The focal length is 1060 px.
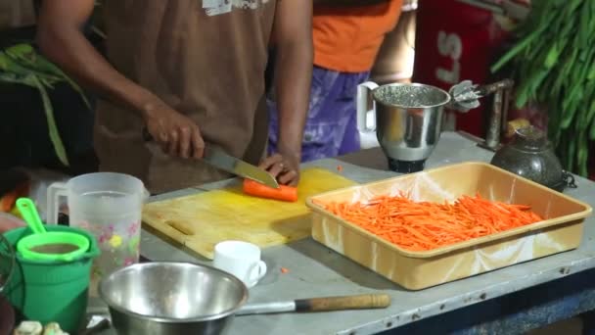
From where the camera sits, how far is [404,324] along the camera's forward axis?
229 cm

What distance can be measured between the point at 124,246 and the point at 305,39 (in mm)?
1205

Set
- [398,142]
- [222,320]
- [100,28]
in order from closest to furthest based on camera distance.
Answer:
1. [222,320]
2. [398,142]
3. [100,28]

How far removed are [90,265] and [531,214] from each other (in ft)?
3.68

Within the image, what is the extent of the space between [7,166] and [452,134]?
1.95m

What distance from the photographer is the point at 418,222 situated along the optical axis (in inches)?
95.6

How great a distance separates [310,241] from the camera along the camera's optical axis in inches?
99.7

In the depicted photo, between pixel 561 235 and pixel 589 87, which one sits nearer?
pixel 561 235

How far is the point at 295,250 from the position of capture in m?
2.48

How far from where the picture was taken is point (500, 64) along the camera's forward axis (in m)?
4.39

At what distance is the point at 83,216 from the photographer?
219cm

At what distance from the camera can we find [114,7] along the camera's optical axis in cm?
300

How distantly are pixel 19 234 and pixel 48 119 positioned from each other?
2434mm

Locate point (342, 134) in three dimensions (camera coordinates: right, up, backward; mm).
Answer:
(180, 132, -4262)

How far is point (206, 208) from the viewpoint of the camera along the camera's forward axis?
268 cm

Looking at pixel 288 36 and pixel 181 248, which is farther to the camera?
pixel 288 36

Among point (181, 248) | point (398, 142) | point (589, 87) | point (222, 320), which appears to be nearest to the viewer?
point (222, 320)

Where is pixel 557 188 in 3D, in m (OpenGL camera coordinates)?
(0.72, -0.06, -2.90)

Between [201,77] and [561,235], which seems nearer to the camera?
[561,235]

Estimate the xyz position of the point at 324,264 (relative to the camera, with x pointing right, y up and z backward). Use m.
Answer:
(0.06, -0.22, -2.42)

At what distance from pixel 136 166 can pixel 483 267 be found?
1172mm

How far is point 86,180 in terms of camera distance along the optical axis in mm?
2250

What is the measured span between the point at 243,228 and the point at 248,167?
252 mm
